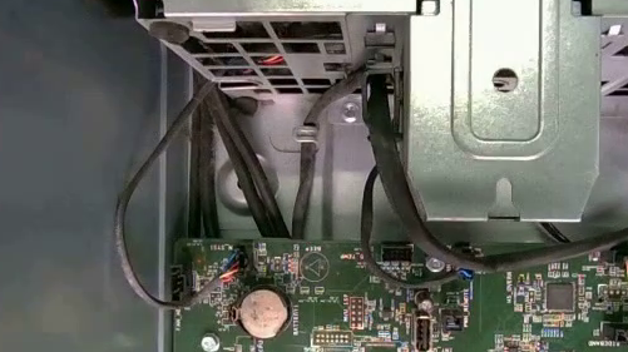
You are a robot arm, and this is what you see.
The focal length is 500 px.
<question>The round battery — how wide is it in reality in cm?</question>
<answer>Side to side, the width of the round battery is about 2.2 centimetres.</answer>
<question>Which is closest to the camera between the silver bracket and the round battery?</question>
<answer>Of the two, the silver bracket and the round battery, the one nearest the camera is the silver bracket.</answer>
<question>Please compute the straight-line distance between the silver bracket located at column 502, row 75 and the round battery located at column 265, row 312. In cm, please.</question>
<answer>In the real scene, the silver bracket and the round battery are separated by 13.1 centimetres, point to point.</answer>
